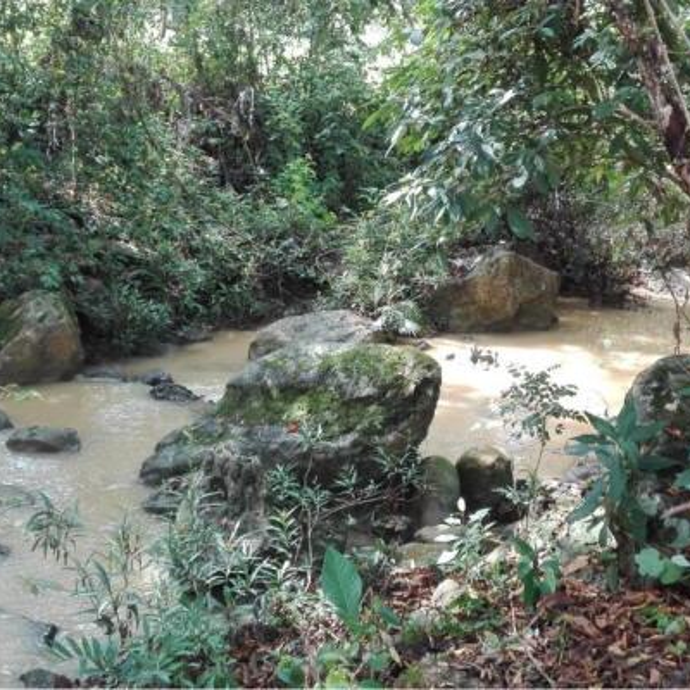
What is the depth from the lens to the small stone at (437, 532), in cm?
420.3
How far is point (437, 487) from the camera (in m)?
4.49
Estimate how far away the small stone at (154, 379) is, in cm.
750.8
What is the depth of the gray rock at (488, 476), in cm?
471.5
